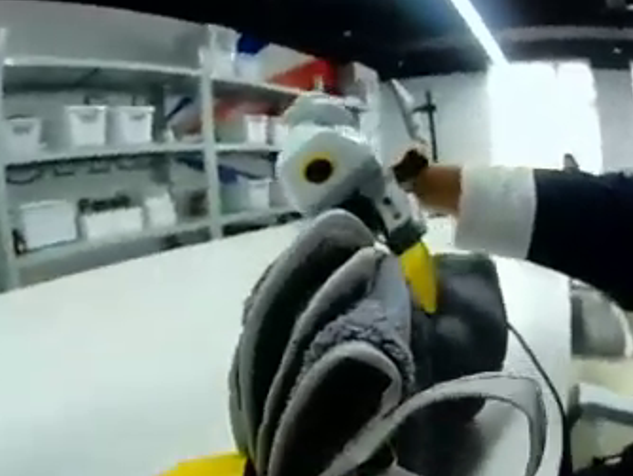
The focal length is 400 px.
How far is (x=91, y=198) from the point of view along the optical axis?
8.604 feet

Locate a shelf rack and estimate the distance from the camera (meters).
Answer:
[116, 169], 2.791 meters

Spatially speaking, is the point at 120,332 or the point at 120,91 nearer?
the point at 120,332

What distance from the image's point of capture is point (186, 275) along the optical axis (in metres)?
0.94

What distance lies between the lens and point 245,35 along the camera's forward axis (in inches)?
155.37

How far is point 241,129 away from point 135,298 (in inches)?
104.56

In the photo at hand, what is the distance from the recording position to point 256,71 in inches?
129.38

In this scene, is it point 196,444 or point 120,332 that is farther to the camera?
point 120,332

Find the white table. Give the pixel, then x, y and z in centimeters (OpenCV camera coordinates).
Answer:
(21, 404), at (-33.4, 18.6, 33.8)

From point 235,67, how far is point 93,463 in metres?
3.29

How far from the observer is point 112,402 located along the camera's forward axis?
363 mm

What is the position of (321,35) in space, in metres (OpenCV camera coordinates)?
(0.101, -2.361, 4.266)

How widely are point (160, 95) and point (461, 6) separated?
9.605ft

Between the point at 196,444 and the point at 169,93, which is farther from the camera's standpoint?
the point at 169,93

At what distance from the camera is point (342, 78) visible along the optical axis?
17.149 ft

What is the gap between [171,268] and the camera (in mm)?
1047

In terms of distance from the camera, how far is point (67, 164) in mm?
2431

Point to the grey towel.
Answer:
[326, 444]

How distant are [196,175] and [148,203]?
80.8cm

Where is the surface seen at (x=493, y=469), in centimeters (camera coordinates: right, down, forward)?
(14.2, 17.2, 25.0)
